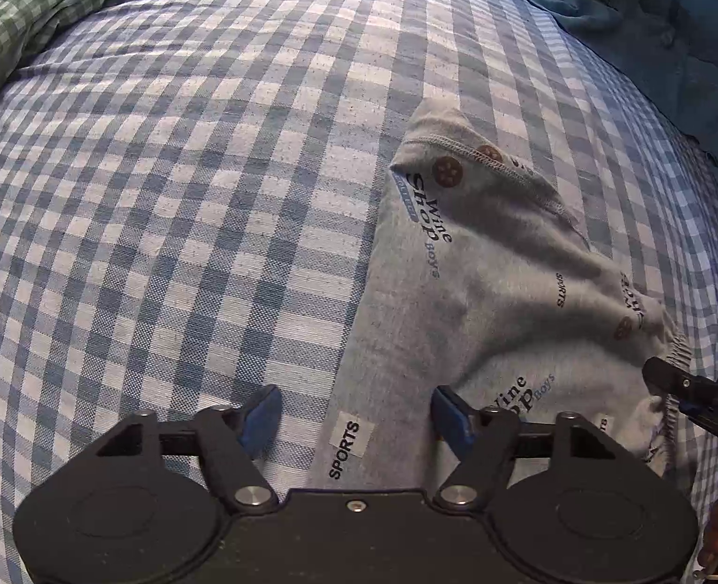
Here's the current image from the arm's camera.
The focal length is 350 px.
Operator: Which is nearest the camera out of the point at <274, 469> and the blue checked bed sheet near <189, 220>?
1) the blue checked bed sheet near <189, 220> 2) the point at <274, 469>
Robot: 2
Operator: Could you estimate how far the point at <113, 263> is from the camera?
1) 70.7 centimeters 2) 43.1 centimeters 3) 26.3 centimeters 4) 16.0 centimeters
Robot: 4
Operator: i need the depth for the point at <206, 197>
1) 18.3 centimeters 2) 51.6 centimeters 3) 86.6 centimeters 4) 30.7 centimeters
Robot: 1
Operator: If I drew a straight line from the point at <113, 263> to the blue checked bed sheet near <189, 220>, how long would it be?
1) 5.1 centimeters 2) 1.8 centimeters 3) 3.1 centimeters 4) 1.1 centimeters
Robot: 1
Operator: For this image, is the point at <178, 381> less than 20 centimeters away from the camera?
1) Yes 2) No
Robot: 1
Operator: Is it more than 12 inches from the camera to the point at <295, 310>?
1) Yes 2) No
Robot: 2
